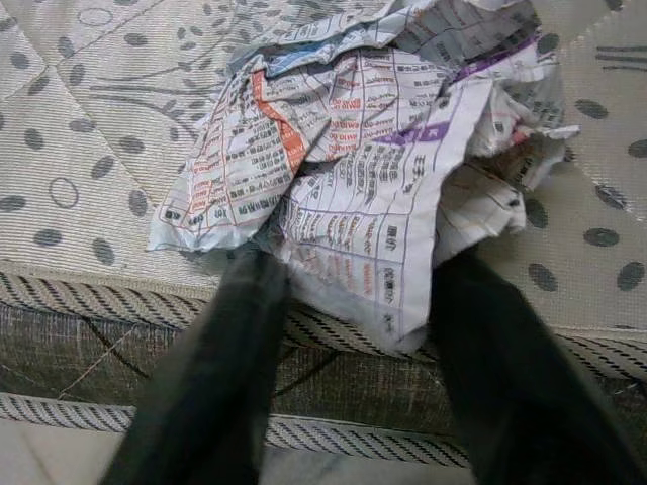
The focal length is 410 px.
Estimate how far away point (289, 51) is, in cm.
10.8
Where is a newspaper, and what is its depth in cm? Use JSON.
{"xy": [340, 135], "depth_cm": 9.3}
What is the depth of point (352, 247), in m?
0.083
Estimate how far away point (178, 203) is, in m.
0.100
